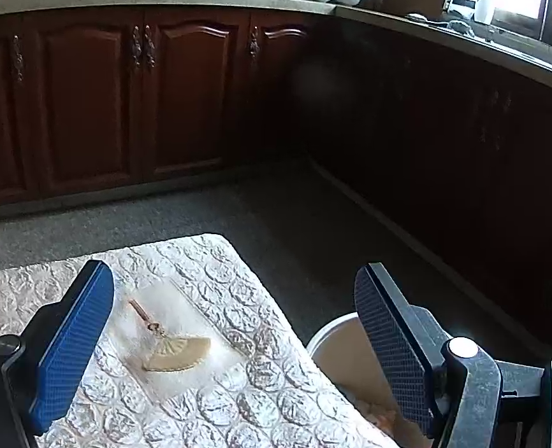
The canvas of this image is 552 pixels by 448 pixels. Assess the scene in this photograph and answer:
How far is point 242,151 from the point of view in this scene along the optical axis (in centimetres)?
162.8

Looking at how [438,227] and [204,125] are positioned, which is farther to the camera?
[204,125]

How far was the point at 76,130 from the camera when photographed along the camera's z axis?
1181mm

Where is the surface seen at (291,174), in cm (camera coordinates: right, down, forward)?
(7.5, -23.7, 186.5)

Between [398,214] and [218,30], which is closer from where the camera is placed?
[218,30]

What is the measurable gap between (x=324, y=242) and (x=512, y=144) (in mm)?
744

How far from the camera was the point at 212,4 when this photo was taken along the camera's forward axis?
1.19 m

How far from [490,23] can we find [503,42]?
168mm

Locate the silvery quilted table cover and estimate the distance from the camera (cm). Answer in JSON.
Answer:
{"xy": [213, 443], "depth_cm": 28.1}

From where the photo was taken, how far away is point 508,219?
3.594ft

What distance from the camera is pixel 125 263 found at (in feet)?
1.44

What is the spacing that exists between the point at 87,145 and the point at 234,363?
1146mm

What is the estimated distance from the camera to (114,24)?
3.455ft

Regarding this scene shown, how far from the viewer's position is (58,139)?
3.793 ft

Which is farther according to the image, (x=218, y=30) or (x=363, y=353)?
(x=218, y=30)

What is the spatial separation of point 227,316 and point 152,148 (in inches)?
44.63

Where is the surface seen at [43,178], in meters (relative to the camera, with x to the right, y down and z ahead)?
(-0.811, -0.142, 1.199)

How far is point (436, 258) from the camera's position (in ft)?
4.53
